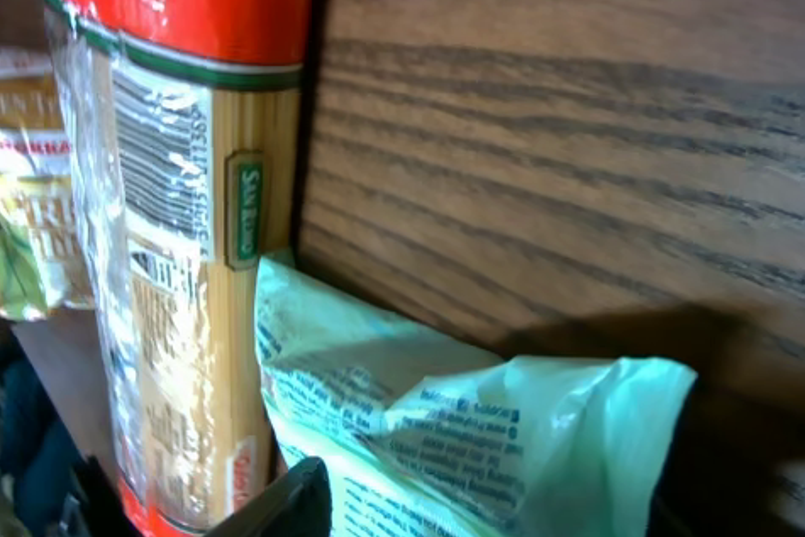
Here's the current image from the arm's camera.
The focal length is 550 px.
- If a detector's box slid from the green packet at <495, 456> onto the barcode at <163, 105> by mistake, did it slide right or left?
(a) left
(b) right
- (a)
- To move the view from the barcode over to the green packet at <495, 456>, should the frame pan left or right?
(a) right
(b) left
- (a)
